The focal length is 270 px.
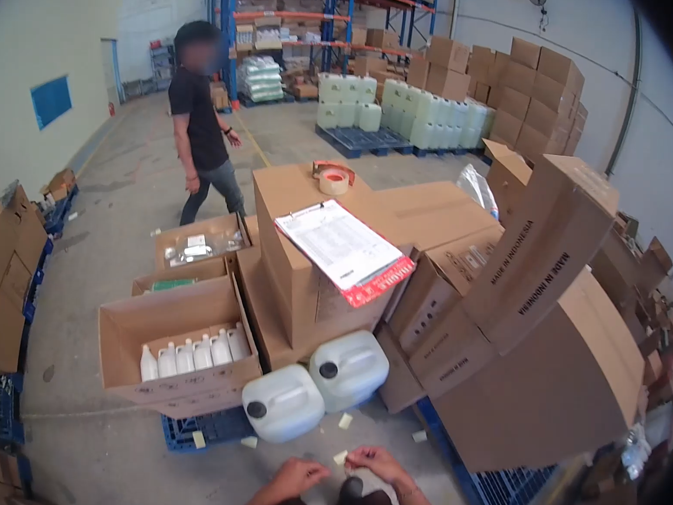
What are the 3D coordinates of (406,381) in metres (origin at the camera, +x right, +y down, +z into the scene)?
(0.387, 0.682, 1.280)

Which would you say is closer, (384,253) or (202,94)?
(384,253)

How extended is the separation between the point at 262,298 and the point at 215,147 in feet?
2.881

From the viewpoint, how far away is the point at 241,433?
1.085 metres

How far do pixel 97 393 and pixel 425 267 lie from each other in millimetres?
2261

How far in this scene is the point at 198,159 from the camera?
1.284 m

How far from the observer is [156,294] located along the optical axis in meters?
0.838

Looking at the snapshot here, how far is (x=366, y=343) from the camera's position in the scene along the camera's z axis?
3.395 ft

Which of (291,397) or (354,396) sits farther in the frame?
(354,396)

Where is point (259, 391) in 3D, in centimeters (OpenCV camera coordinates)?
(-27.1, 50.3, 84.1)

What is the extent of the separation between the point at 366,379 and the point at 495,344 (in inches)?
20.91

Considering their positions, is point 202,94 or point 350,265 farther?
point 202,94

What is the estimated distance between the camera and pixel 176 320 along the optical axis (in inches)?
37.68

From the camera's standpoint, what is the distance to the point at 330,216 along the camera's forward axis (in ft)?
2.621

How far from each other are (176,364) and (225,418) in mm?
462

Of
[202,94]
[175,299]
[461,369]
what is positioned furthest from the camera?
[202,94]

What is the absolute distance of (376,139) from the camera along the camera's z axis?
407.7 cm

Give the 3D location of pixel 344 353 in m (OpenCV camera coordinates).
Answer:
(0.034, 0.394, 0.993)

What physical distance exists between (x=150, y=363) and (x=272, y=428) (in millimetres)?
596

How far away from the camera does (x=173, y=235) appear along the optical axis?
152.7 cm

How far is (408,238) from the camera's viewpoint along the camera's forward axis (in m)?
0.839

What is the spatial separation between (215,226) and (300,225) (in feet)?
3.477

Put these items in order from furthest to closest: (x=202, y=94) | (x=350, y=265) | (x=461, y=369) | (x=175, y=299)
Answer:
(x=202, y=94)
(x=175, y=299)
(x=461, y=369)
(x=350, y=265)
